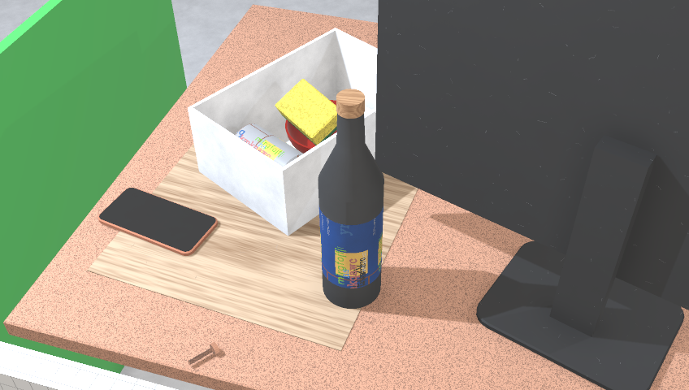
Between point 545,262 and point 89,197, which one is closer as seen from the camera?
point 545,262

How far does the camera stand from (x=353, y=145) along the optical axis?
83.5 centimetres

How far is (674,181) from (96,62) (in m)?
1.030

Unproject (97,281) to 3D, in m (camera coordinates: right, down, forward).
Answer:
(-0.327, 0.114, 1.027)

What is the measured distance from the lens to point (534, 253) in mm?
1042

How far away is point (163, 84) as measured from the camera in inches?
65.85

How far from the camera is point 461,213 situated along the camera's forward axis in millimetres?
1115

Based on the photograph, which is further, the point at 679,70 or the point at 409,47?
the point at 409,47

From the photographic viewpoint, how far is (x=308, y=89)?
1.171 m

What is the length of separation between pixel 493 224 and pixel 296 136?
336 millimetres

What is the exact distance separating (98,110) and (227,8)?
1.583 meters

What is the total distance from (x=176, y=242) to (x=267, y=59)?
47.8 cm

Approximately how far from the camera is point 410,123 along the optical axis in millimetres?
954

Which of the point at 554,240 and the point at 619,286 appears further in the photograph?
the point at 619,286

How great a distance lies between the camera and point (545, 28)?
0.767 metres

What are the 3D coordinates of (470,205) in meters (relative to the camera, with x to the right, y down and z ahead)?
(0.158, 0.013, 0.973)

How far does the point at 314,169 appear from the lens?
1053 millimetres

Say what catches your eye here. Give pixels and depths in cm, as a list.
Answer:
- sponge (309,111): 115.3 cm
- phone (158,221): 109.5 cm
